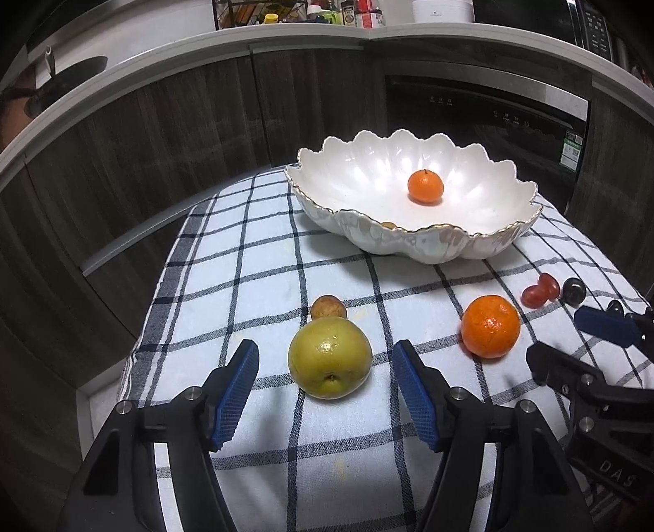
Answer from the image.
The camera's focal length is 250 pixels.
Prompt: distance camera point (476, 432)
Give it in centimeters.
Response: 5.3 centimeters

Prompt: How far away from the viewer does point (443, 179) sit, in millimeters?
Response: 332 millimeters

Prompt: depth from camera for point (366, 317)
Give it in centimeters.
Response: 18.8 centimeters

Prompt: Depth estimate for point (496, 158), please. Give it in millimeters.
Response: 493 millimeters

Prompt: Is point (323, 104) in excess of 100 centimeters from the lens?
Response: no

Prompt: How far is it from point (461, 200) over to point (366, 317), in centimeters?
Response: 22.8 centimeters

